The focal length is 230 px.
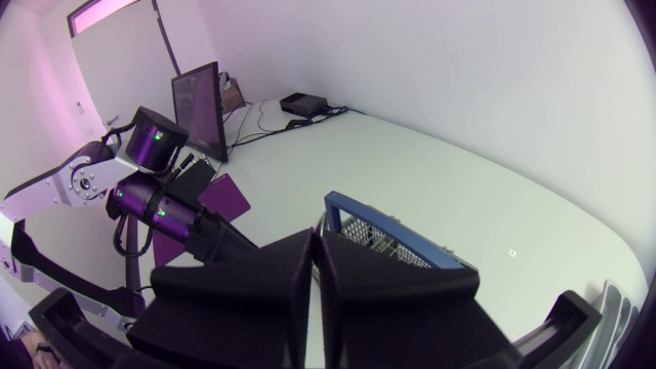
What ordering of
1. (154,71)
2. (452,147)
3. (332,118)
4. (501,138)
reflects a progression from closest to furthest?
(501,138) < (452,147) < (332,118) < (154,71)

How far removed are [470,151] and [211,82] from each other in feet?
2.963

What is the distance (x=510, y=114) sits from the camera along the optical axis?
44.2cm

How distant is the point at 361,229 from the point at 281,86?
124.0 cm

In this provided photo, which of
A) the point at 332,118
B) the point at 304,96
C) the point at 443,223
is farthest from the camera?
the point at 304,96

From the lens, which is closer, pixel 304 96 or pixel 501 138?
pixel 501 138

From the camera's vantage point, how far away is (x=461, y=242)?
1.309 ft

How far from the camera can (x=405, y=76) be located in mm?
671

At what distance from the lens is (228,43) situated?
1.717 m

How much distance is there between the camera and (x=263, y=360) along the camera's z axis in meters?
0.028

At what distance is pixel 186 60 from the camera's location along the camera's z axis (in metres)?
1.923

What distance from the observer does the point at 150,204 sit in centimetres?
21.5

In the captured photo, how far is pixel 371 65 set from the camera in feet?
2.487

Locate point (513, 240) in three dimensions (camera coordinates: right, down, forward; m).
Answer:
(0.416, 0.145, 0.353)

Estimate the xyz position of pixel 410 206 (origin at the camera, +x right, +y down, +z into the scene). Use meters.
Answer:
(0.214, 0.079, 0.510)

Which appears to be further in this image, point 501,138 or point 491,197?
point 501,138

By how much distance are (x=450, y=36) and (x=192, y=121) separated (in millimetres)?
1086

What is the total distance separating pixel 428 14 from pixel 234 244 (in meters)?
0.683

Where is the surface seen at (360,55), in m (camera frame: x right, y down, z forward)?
(0.153, -0.430, 0.771)

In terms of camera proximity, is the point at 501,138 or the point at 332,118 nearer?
the point at 501,138

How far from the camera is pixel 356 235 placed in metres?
0.354

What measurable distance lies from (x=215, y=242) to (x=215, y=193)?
1.828 ft

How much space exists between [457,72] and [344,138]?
1.446ft
